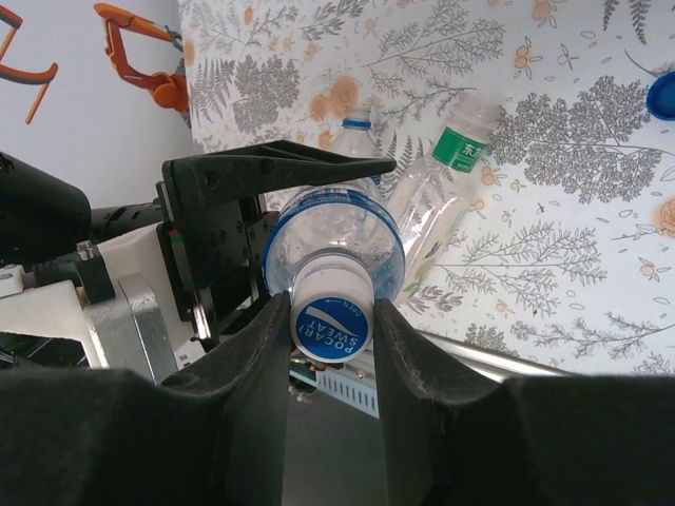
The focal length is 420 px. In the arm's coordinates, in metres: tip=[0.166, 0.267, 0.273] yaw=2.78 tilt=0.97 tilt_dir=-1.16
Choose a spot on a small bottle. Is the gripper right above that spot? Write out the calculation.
Small bottle: at (429, 199)
Spot straight below the gripper: (573, 221)
Offset right in the image ≈ -0.132 m
Offset up in the image ≈ 0.006 m
Image right, in the arm's axes = (cos(yaw), sin(yaw)) = (cos(2.78), sin(2.78)) = (-0.935, 0.354)
Image up, in the arm's axes = (-sin(yaw), cos(yaw)) = (-0.354, -0.935)
Move = offset right × image right + offset up × image up = -0.132 × (-0.935, 0.354) + 0.006 × (-0.354, -0.935) = (0.121, -0.052) m
New position = tip + move = (0.166, 0.267) + (0.121, -0.052) = (0.287, 0.215) m
Distance to move = √(0.121² + (-0.052)²) = 0.132 m
Lined up (within 0.02 m)? 0.132 ≥ 0.02, so no
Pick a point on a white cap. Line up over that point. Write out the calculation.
White cap: at (333, 292)
Spot straight below the gripper: (573, 221)
Offset right in the image ≈ 0.012 m, after correcting for the viewing angle (in raw pixels, the point is left of the landing spot)
Offset up in the image ≈ 0.011 m, after correcting for the viewing angle (in raw pixels, the point is below the landing spot)
Image right, in the arm's axes = (cos(yaw), sin(yaw)) = (cos(2.78), sin(2.78)) = (-0.935, 0.354)
Image up, in the arm's axes = (-sin(yaw), cos(yaw)) = (-0.354, -0.935)
Move = offset right × image right + offset up × image up = 0.012 × (-0.935, 0.354) + 0.011 × (-0.354, -0.935) = (-0.015, -0.006) m
New position = tip + move = (0.166, 0.267) + (-0.015, -0.006) = (0.151, 0.261) m
Distance to move = √((-0.015)² + (-0.006)²) = 0.016 m
Already lined up (within 0.02 m)? 0.016 < 0.02, so yes
